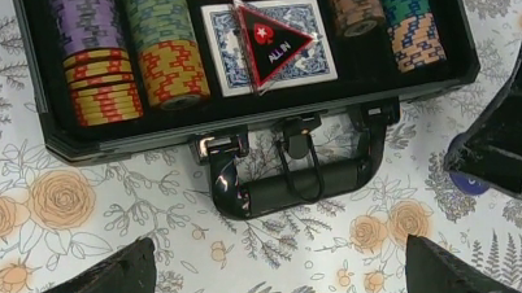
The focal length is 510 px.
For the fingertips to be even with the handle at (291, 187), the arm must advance 14.8 cm.
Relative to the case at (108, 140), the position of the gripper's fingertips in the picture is lower.
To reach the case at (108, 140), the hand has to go left.
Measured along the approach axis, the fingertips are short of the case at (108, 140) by 12.6 cm.
